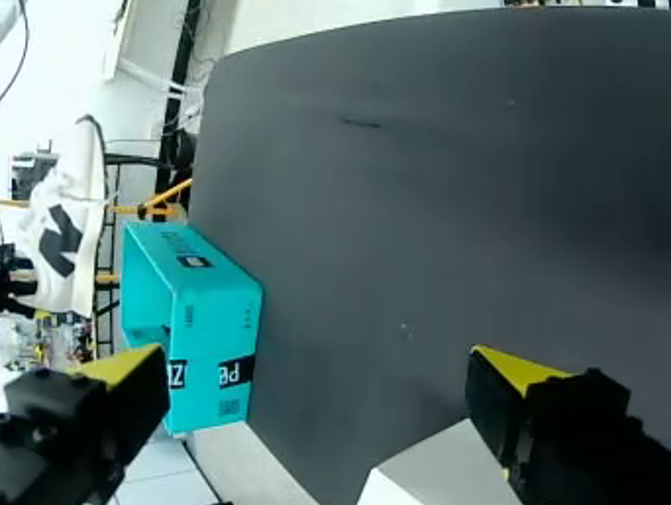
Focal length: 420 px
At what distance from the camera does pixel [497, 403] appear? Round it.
~9 centimeters.

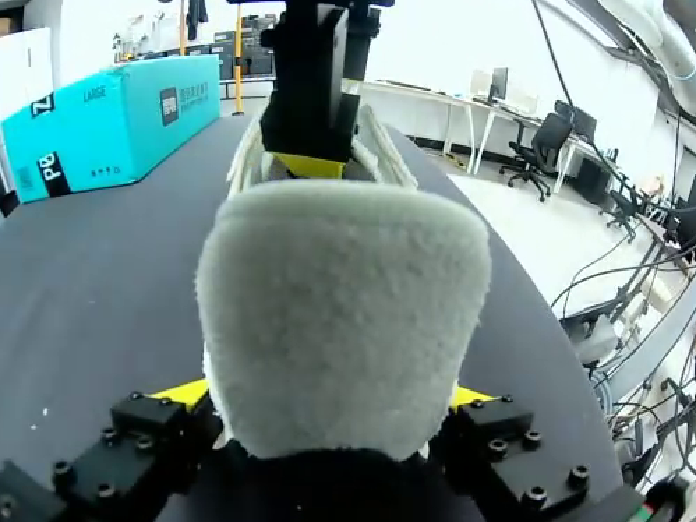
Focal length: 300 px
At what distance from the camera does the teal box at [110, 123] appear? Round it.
~23 centimeters.

